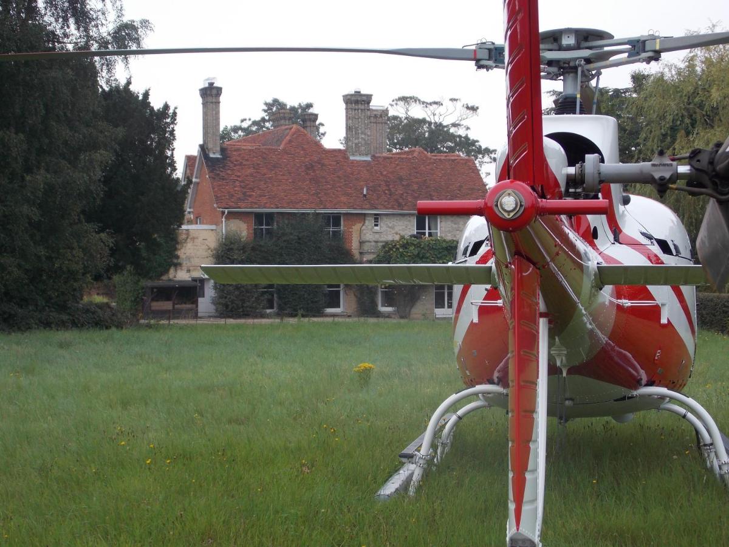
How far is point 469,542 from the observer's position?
16.7 feet

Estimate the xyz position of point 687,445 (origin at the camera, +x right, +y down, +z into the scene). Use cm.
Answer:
(311, 166, 779)

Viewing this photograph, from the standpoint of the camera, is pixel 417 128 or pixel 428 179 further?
pixel 417 128

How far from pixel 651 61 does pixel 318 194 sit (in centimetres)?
3306

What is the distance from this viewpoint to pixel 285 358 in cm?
1630

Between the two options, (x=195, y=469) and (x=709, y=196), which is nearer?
(x=709, y=196)

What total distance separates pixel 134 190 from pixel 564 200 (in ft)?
95.7

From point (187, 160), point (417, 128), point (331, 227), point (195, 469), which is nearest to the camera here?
point (195, 469)

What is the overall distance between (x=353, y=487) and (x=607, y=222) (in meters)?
2.83

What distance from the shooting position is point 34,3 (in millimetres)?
22938

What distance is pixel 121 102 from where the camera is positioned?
30.8 meters

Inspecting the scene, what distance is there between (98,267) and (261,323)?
7.06 m

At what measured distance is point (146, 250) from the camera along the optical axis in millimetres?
30844

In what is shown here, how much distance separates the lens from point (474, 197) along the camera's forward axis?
38281 mm

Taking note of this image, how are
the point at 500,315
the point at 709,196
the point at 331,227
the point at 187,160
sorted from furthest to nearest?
1. the point at 187,160
2. the point at 331,227
3. the point at 500,315
4. the point at 709,196

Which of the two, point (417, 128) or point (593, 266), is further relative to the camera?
point (417, 128)

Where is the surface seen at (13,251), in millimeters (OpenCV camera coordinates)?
(-10309, -633, 23719)

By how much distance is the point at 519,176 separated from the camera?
3.16m

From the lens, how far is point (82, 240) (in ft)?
84.8

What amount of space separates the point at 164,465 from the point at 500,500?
2985 mm

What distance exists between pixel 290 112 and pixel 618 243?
46.7 m

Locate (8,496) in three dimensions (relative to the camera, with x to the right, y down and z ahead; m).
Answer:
(-2.82, 1.77, 6.39)

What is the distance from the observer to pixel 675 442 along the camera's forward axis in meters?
7.95
